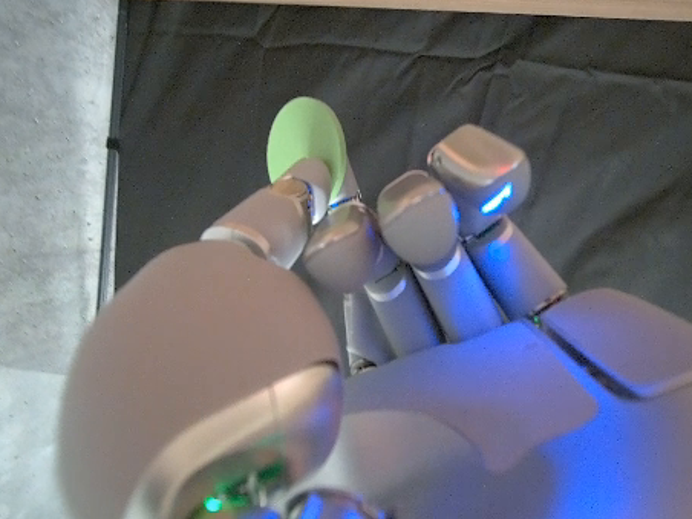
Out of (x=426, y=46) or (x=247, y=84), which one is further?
(x=247, y=84)

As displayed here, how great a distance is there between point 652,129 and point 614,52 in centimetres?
11.1

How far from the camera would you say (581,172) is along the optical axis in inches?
18.78

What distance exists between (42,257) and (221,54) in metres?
0.512

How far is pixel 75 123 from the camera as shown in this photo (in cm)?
74.1

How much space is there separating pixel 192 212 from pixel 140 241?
161 millimetres

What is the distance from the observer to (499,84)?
1.621 ft

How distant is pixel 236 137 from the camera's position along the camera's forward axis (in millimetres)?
672

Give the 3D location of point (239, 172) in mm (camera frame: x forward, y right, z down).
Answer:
(684, -202, -155)

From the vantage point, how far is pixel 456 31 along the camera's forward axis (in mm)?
501

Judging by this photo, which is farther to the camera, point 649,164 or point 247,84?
point 247,84

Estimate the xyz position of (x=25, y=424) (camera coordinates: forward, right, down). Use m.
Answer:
(0.749, -0.643, 0.308)

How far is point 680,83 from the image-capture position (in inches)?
16.45

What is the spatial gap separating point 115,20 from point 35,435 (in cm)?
79.5

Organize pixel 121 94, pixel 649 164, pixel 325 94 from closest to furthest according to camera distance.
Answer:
pixel 649 164
pixel 325 94
pixel 121 94

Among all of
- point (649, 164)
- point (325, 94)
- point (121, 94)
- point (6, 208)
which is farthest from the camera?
point (121, 94)

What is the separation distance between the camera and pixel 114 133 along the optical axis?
775 mm

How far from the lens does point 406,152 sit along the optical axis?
561 mm

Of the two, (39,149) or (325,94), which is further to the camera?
(39,149)

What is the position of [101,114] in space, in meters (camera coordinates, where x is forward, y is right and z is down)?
(0.775, -0.510, -0.281)

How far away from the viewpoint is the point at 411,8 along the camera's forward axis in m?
0.495

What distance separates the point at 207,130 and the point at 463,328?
716 mm

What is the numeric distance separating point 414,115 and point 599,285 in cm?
38.1
